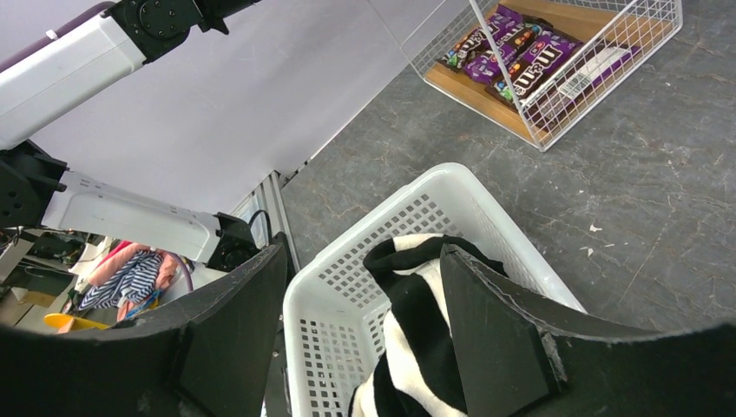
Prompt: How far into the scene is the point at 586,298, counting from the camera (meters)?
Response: 0.344 m or so.

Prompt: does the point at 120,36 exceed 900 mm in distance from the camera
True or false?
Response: False.

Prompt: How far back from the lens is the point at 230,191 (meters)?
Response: Around 0.866 m.

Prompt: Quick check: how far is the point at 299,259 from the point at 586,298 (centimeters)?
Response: Straight line: 44.0 cm.

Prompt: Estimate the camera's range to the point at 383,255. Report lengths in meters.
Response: I'd say 0.414 m.

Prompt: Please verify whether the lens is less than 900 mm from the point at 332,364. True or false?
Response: True.

